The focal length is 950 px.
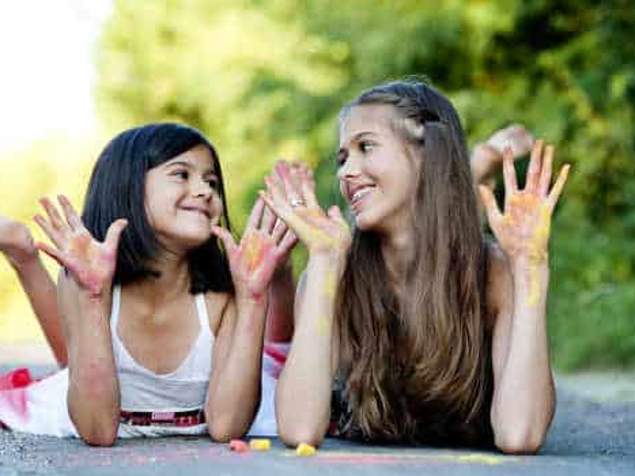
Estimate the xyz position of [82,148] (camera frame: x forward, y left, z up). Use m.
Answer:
(18.17, 4.49, 1.70)

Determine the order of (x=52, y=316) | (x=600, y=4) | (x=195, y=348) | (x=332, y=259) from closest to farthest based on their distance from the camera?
1. (x=332, y=259)
2. (x=195, y=348)
3. (x=52, y=316)
4. (x=600, y=4)

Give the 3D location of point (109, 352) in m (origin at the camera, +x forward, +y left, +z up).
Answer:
(2.92, 0.64, -0.35)

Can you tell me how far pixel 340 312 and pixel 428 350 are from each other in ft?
1.16

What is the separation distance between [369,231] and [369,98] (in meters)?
0.44

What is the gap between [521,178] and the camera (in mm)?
7690

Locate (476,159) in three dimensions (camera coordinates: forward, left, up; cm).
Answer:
(447, -74, 36)

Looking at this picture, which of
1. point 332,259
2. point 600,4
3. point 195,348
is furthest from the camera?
point 600,4

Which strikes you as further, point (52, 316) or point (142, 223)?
point (52, 316)

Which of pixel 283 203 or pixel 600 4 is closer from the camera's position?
pixel 283 203

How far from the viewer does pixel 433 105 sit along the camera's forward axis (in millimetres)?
3135

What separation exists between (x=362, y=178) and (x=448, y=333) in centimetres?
56

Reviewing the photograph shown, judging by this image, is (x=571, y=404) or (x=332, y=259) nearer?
(x=332, y=259)

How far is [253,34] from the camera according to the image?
40.0 feet

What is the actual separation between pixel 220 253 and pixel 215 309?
24 centimetres

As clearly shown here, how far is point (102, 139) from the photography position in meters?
17.4

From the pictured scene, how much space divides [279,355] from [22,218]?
16.5 metres

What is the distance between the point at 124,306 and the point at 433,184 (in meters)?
1.15

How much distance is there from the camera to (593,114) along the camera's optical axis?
896cm

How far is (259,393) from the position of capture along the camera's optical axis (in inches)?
124

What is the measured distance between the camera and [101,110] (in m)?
17.6

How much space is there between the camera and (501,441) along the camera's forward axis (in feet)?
8.93

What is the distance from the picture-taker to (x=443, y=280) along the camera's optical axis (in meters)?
2.96
